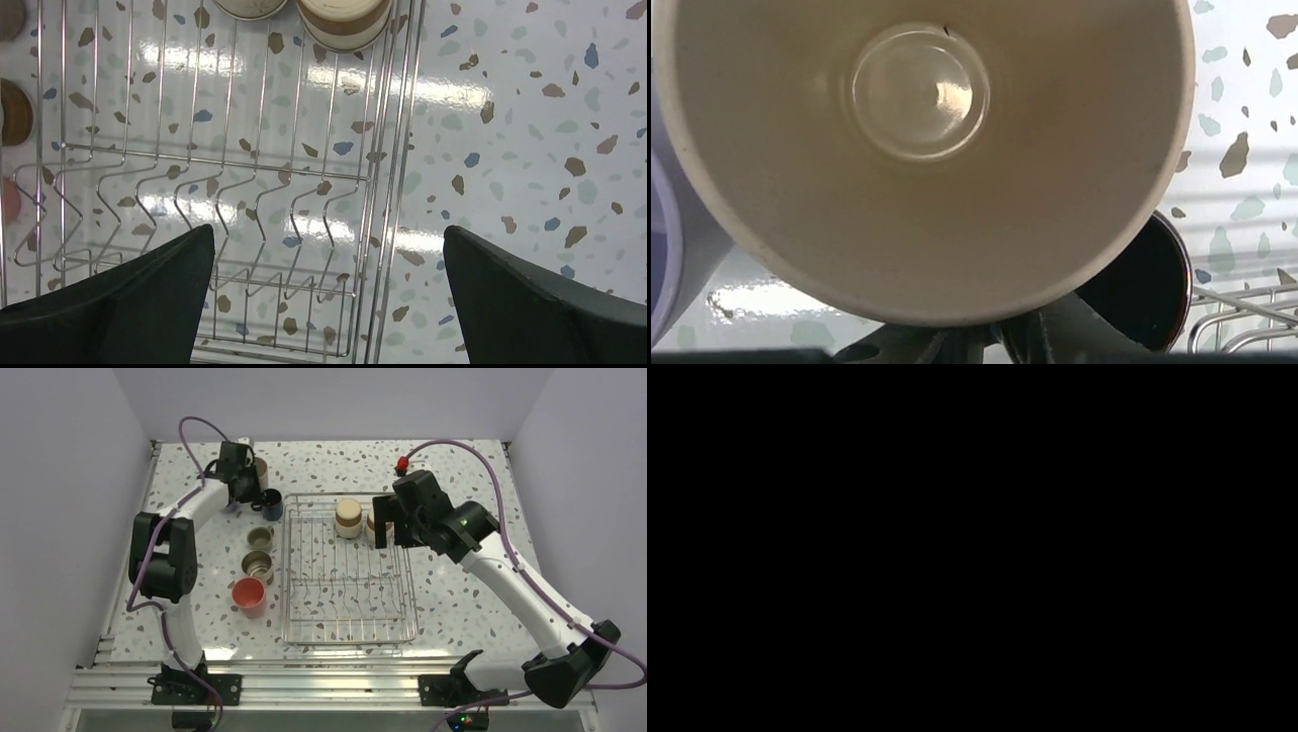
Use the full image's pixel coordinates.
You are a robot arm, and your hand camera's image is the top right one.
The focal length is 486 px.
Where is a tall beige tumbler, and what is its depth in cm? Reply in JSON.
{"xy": [922, 80], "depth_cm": 16.7}
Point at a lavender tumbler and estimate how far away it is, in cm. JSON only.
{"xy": [655, 229], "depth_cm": 17.8}
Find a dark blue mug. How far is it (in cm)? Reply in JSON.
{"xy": [1145, 285], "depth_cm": 16.3}
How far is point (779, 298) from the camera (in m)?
0.196
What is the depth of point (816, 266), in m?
0.082
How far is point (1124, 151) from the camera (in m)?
0.101
